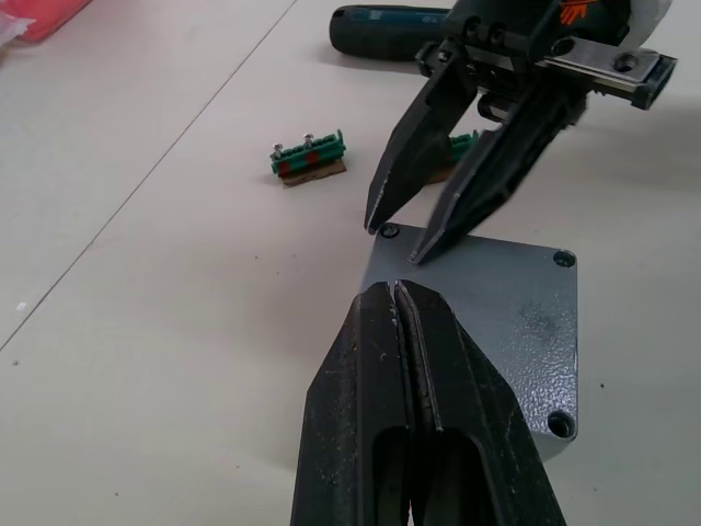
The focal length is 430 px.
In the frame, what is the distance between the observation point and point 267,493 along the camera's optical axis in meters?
0.18

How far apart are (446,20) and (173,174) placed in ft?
0.72

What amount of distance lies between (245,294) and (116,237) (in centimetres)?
10.6

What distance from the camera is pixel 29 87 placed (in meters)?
0.40

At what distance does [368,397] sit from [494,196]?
0.11 metres

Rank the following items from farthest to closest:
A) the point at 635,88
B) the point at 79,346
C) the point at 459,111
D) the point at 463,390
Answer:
the point at 79,346 > the point at 459,111 > the point at 635,88 > the point at 463,390

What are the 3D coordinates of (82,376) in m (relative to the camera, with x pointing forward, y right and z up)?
(0.219, -0.138, -0.059)

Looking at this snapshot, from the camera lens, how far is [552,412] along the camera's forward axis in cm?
12.5

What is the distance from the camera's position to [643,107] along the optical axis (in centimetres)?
12.9

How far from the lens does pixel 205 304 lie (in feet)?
0.78

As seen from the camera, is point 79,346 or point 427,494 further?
point 79,346

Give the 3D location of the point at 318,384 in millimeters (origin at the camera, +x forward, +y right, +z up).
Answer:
(66, -5, -19)

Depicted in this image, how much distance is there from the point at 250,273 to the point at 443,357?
192mm

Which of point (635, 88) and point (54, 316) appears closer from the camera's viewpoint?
point (635, 88)

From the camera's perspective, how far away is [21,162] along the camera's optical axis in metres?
0.33

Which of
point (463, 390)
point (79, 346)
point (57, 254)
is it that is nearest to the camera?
point (463, 390)

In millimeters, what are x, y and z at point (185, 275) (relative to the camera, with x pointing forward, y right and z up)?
(250, -96, -8)

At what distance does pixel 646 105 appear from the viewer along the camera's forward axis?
12.8 cm

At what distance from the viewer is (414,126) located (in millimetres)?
167

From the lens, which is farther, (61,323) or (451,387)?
(61,323)

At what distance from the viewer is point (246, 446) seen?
0.614ft

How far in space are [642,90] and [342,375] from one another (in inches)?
4.89

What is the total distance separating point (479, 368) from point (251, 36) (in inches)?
16.90
